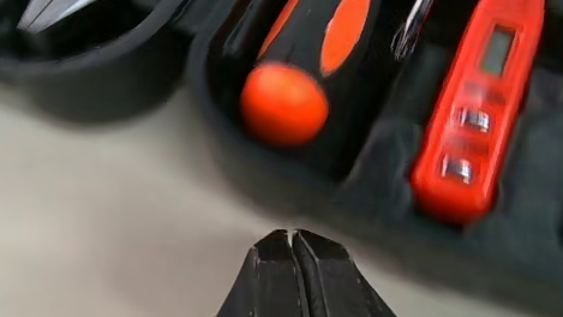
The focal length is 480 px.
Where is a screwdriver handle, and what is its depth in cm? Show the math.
Position in the image: (313, 52)
Endpoints: (281, 12), (367, 51)
Apparent size = sqrt((367 - 281)^2 + (51 - 12)^2) = 94 px
True size ≈ 2.2 cm
Distance = focal length * true size / apparent size = 480 * 2.2 / 94 = 11.2 cm
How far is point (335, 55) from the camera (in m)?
0.109
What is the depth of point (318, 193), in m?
0.097
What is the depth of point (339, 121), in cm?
11.2
